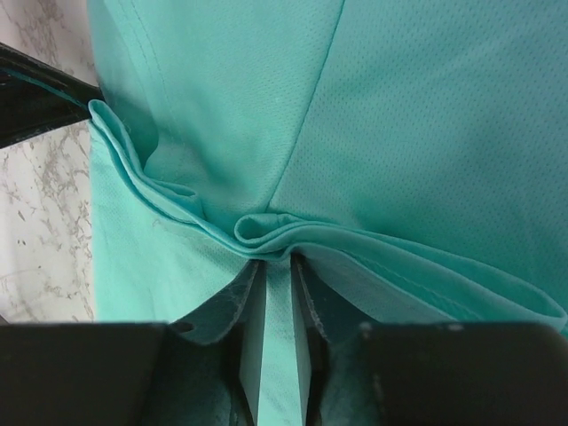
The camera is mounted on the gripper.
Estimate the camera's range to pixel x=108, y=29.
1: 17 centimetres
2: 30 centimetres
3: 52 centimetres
1
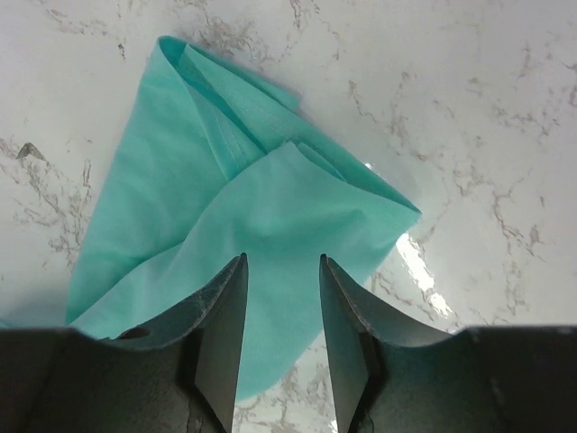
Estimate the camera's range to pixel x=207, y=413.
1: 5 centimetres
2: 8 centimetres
2
